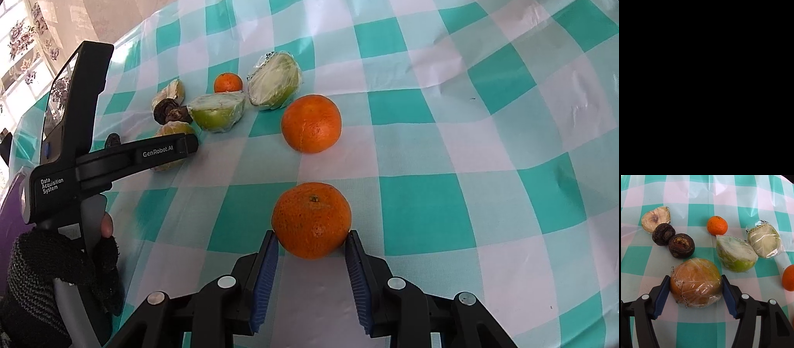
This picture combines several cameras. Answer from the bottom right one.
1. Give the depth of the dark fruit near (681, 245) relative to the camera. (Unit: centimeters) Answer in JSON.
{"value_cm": 14.2}
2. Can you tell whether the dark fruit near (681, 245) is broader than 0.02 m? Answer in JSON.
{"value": true}
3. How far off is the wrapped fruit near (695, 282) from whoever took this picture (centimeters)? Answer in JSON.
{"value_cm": 9.4}
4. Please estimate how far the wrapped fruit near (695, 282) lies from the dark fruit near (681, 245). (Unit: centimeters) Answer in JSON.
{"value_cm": 6.5}
